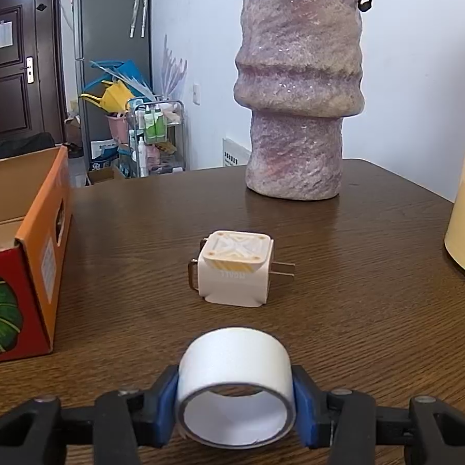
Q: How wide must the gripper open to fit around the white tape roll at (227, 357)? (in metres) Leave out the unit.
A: 0.036
